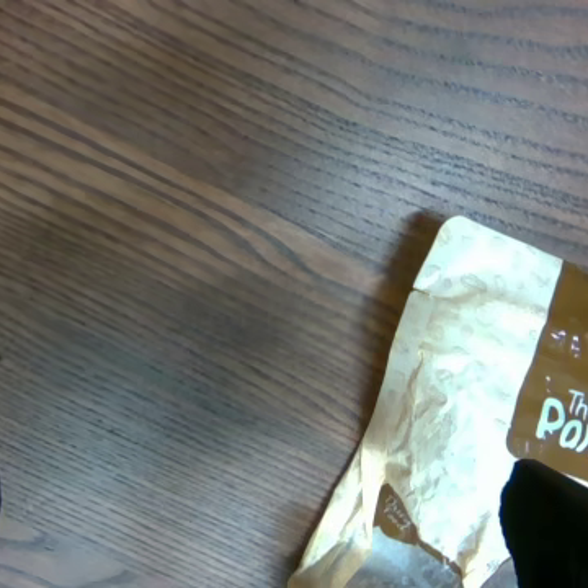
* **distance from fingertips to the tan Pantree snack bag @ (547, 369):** 0.13 metres
